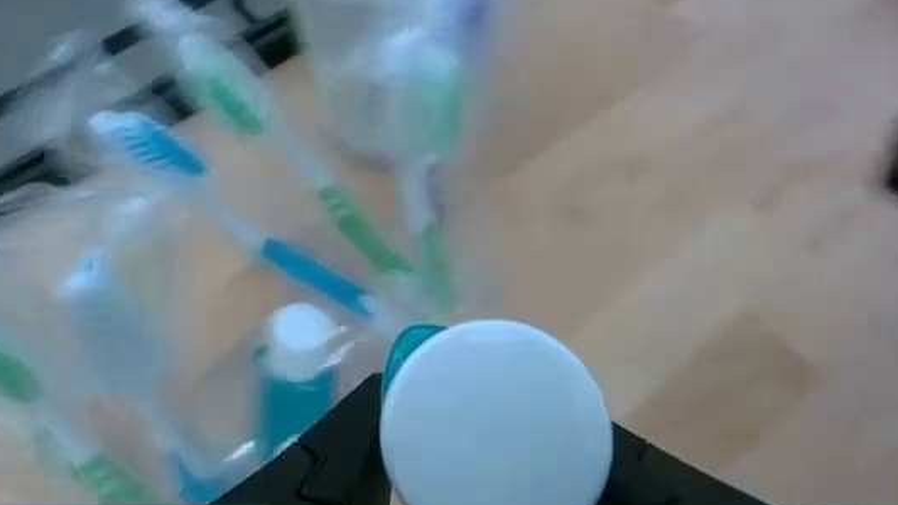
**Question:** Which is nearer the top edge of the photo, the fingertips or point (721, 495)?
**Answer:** The fingertips

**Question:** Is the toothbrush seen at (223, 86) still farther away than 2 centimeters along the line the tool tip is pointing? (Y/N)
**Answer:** Y

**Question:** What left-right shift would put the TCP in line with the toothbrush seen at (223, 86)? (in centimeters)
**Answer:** 5.7 centimeters left

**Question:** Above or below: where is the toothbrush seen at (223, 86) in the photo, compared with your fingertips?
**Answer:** Above

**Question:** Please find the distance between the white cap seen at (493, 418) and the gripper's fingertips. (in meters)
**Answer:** Approx. 0.043 meters

